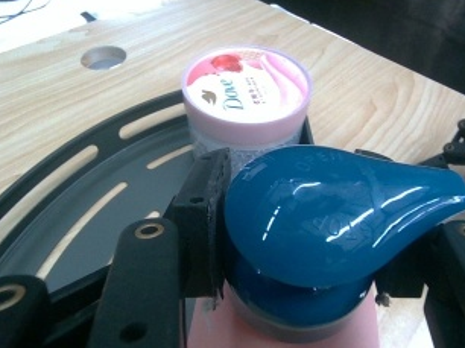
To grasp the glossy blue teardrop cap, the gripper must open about 5 cm.
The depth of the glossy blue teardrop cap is 7 cm.
